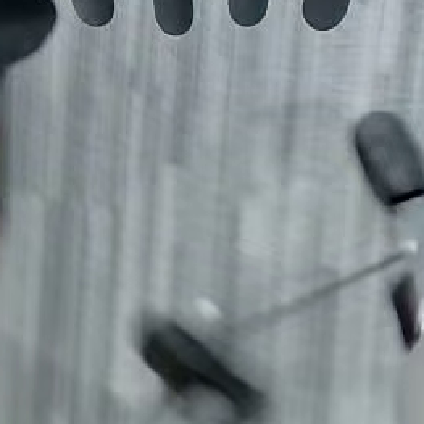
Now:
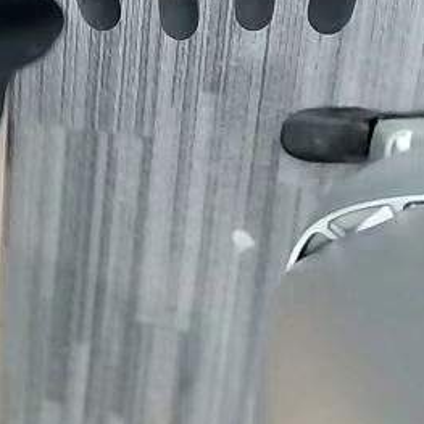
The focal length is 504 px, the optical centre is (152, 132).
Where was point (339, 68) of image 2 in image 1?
[291, 142]
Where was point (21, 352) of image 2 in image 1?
[6, 421]
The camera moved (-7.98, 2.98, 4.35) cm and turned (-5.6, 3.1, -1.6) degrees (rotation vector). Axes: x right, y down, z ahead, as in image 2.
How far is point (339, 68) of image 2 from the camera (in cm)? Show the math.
In image 1: (291, 142)
Lens distortion: small
With the camera's turn undone = (291, 142) rotated by (5.6, -3.1, 1.6) degrees = (263, 96)
Shift in x = 263 − 339 = -76 px
Pixels from centre = 263 − 152 = 111 px
Depth = (focal length × move right − pixels from centre × move ahead) ÷ shift = (504 × (-7.98) − 111 × 4.35) ÷ (-76) = (-4021.92 − 482.85) ÷ (-76) = -4504.77 ÷ (-76) = 59.3 cm
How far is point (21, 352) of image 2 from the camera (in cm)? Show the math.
In image 1: (6, 421)
Lens distortion: small
With the camera's turn undone = (6, 421) rotated by (5.6, -3.1, 1.6) degrees = (-23, 359)
Shift in x = -23 − 21 = -44 px
Pixels from centre = -23 − 152 = -175 px
Depth = (focal length × move right − pixels from centre × move ahead) ÷ shift = (504 × (-7.98) − (-175) × 4.35) ÷ (-44) = (-4021.92 − (-761.25)) ÷ (-44) = -3260.67 ÷ (-44) = 74.1 cm
